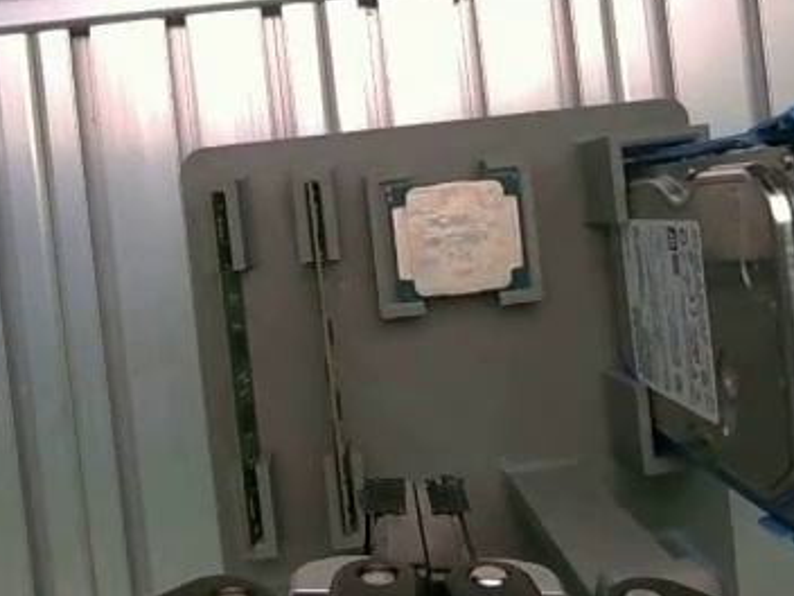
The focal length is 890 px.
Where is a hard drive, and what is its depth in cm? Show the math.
Pixel: (759, 323)
Endpoints: (752, 147), (771, 514)
Apparent span = √((771 - 752)² + (514 - 147)²) = 367 px
True span ≈ 10.0 cm
Depth = focal length · true span / apparent span = 890 · 10.0 / 367 = 24.3 cm
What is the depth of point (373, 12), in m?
0.372
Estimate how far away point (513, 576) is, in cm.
10.7
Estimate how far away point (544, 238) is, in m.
0.360
